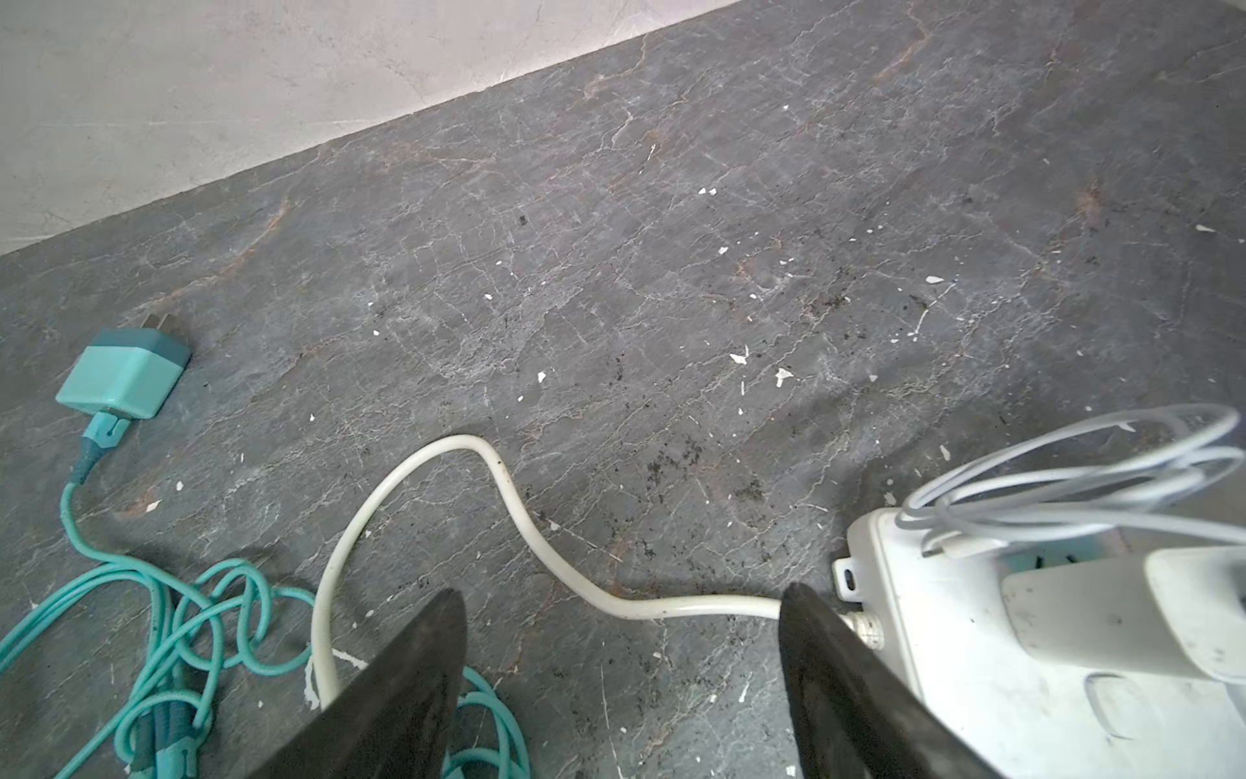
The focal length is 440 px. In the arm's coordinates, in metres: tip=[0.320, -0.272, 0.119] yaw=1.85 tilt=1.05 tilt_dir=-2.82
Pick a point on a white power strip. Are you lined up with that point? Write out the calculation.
White power strip: at (1049, 720)
Spot straight below the gripper: (643, 645)
Error right in the picture ~ 0.132 m
Error up in the picture ~ -0.022 m
Picture right, in the arm's axes = (cos(yaw), sin(yaw)) = (cos(1.85), sin(1.85)) = (-0.276, 0.961)
Picture up, in the arm's axes = (-sin(yaw), cos(yaw)) = (-0.961, -0.276)
Move = error right * picture right + error up * picture up = 0.132 * (-0.276, 0.961) + (-0.022) * (-0.961, -0.276) = (-0.015, 0.133) m
Target = tip + move = (0.320, -0.272) + (-0.015, 0.133) = (0.305, -0.139) m
Distance to move = sqrt((-0.015)**2 + 0.133**2) = 0.134 m
Lined up (within 0.02 m)? 0.134 >= 0.02, so no
